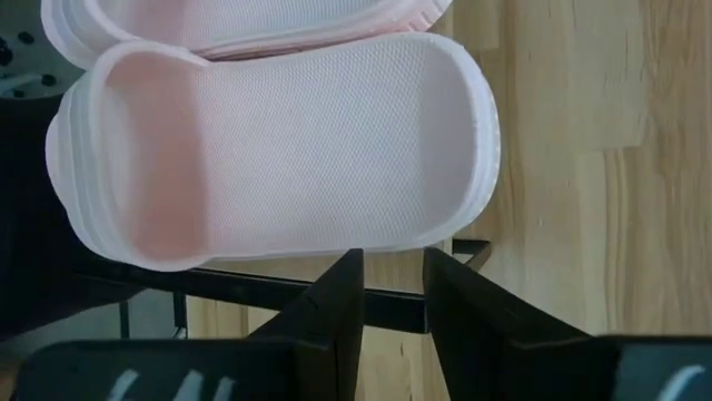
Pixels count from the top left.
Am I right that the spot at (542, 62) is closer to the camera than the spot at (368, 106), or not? no
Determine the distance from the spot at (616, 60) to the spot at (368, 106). approx. 21.7 cm
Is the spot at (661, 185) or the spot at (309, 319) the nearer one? the spot at (309, 319)
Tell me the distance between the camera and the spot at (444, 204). approx. 12.4 cm
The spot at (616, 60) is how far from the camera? approx. 24.8 cm
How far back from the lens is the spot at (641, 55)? approx. 24.3 cm
